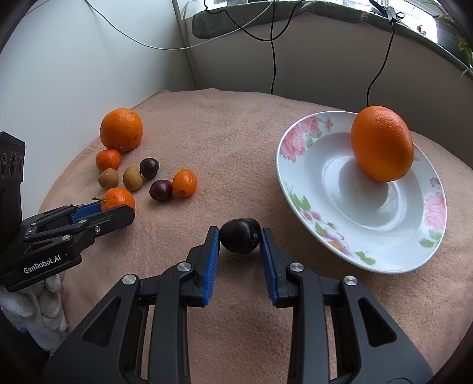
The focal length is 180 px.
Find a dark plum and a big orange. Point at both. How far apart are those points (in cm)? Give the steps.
Dark plum: pixel (239, 235), depth ≈ 10.8 cm
Big orange: pixel (122, 125), depth ≈ 21.1 cm
Offset in the image plane ≈ 20.1 cm
Depth offset = 21.1 - 10.8 = 10.3 cm
Distance = √(offset in the image plane² + depth offset²) = √(20.1² + 10.3²) = 22.6 cm
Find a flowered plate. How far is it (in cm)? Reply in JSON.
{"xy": [383, 227], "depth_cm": 11.4}
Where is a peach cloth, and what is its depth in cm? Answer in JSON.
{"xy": [225, 136], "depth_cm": 22.0}
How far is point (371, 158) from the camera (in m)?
0.123
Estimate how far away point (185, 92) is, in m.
0.355
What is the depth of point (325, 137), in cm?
17.1
